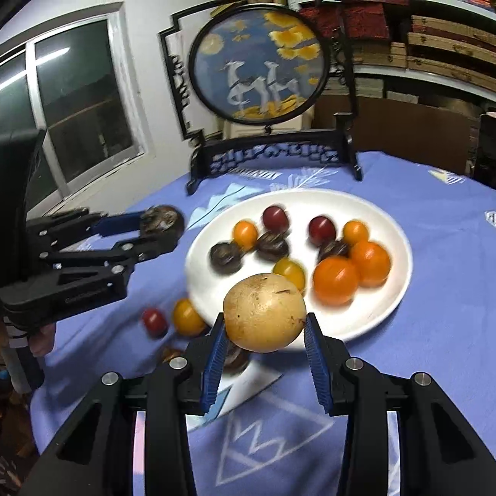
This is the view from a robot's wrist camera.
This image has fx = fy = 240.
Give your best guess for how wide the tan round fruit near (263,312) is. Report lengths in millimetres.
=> I'd put it at 39 millimetres.
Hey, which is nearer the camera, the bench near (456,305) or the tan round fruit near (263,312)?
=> It's the tan round fruit.
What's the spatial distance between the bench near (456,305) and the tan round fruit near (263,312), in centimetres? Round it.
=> Around 23 centimetres, point to point.
